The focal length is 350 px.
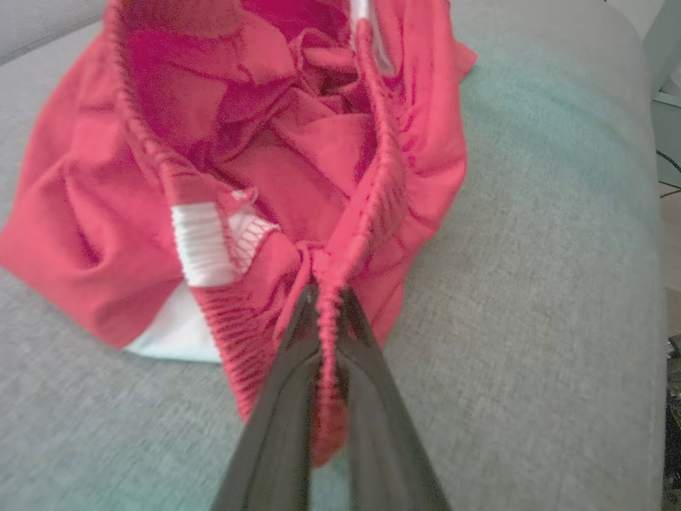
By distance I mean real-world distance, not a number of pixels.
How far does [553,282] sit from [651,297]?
0.042 m

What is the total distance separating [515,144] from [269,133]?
12.6cm

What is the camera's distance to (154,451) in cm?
8.6

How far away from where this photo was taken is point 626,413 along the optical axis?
0.114m

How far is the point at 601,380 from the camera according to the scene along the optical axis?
12.0 centimetres

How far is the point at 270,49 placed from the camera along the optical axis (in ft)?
0.489

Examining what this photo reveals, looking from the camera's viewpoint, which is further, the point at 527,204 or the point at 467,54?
the point at 467,54

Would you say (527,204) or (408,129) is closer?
(408,129)

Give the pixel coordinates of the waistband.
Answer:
(381, 169)

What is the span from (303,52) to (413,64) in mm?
55

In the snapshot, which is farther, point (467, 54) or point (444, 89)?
point (467, 54)

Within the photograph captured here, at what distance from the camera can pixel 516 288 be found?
135mm

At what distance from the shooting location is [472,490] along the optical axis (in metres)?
0.095

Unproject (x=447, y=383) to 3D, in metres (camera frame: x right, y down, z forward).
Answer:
(0.034, 0.041, 0.110)

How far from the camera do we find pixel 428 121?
128mm

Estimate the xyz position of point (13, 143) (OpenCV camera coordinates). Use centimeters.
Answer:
(-15.9, -5.5, 16.0)

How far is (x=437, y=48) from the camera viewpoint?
0.131 m

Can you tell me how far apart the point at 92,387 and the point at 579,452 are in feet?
0.489
